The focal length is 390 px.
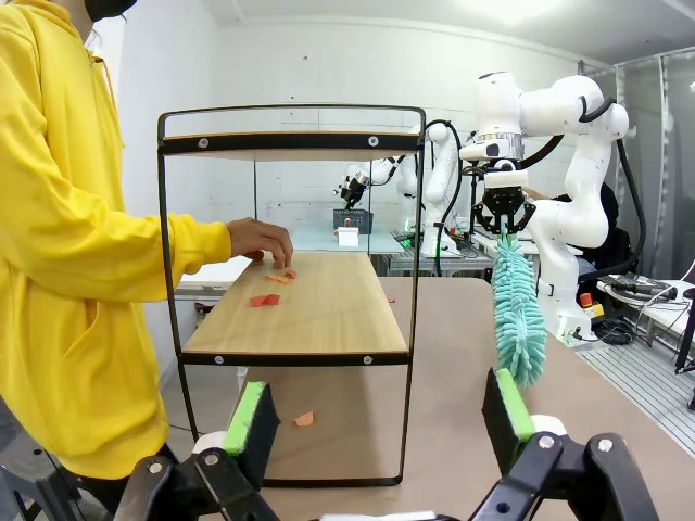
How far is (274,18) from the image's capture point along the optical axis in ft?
10.187

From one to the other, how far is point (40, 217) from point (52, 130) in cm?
11.3

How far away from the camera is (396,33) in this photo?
3.237 metres

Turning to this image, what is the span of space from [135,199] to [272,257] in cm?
166.3

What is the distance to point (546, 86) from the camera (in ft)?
11.426

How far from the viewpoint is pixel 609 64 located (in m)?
3.207

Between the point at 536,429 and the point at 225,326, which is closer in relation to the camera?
the point at 536,429

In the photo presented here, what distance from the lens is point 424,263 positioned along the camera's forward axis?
206.2cm

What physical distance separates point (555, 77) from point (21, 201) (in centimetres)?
455.7

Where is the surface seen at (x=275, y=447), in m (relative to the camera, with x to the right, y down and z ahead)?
(-0.094, 0.196, 0.426)

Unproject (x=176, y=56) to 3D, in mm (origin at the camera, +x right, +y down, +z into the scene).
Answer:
(-1210, -1510, 2159)

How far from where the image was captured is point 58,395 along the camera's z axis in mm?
370

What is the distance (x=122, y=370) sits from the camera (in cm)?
46.2

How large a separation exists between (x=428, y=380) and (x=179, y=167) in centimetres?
254.7

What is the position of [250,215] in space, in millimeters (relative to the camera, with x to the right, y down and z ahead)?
(-986, -609, 3538)

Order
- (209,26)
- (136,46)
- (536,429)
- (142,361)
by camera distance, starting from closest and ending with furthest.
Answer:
(536,429) < (142,361) < (136,46) < (209,26)

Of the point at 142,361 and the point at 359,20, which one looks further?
the point at 359,20

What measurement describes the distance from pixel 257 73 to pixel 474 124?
2127 millimetres

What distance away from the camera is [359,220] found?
2.165 metres

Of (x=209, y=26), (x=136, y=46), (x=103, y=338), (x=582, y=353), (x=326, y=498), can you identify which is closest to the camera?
(x=326, y=498)

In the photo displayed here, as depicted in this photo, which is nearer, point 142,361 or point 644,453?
point 644,453

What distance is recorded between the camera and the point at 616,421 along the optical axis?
445 millimetres

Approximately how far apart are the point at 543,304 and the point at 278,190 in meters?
2.947
